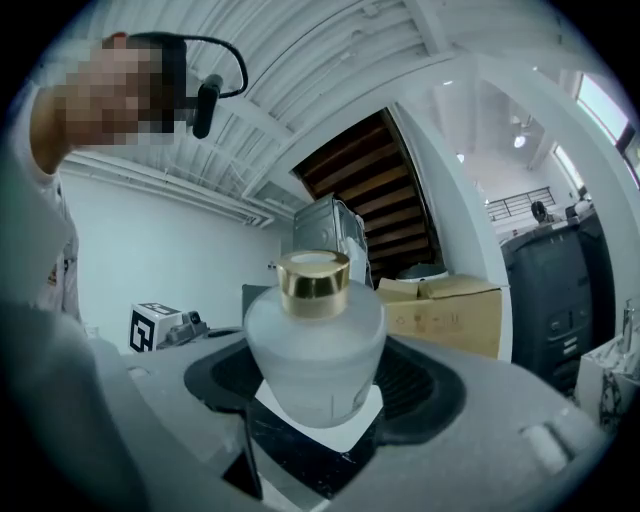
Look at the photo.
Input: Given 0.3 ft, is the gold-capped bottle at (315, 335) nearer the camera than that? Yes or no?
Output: yes
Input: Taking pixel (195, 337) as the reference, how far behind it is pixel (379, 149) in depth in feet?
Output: approximately 4.3 ft
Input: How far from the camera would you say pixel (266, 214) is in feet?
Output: approximately 8.1 ft
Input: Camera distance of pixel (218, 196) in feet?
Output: approximately 6.0 ft
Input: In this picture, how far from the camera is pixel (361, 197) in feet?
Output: approximately 6.3 ft
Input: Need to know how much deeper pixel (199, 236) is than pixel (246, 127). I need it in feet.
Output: approximately 1.9 ft
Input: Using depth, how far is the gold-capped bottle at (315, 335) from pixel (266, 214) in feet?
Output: approximately 8.8 ft
